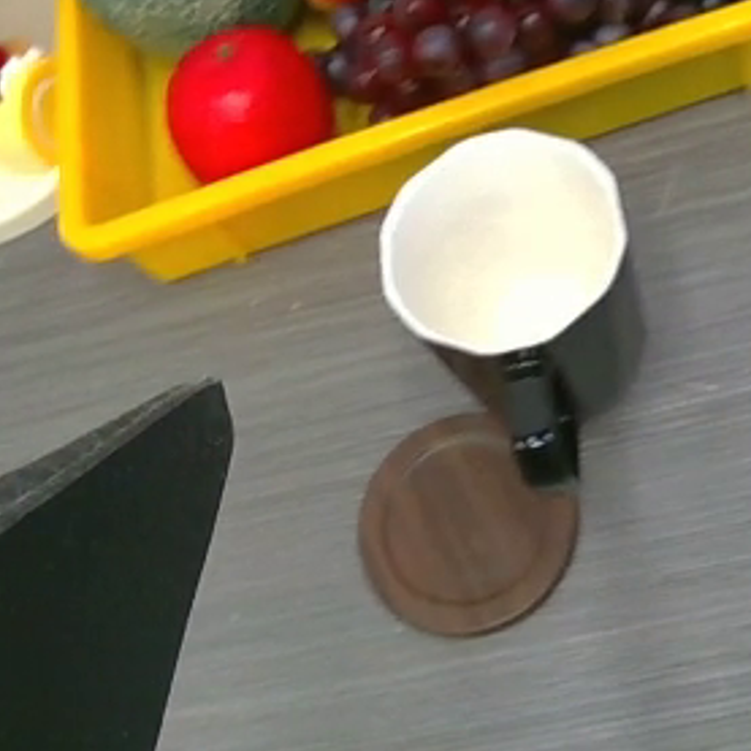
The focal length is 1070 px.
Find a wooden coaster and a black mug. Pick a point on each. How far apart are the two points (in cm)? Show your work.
Wooden coaster: pixel (467, 546), depth ≈ 41.4 cm
Black mug: pixel (505, 239), depth ≈ 37.3 cm
Difference in the image plane ≈ 11.8 cm
Depth difference = 41.4 - 37.3 = 4.1 cm
Distance = √(difference in the image plane² + depth difference²) = √(11.8² + 4.1²) = 12.5 cm
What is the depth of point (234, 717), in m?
0.409
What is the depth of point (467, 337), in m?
0.340
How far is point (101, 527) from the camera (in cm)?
10.9
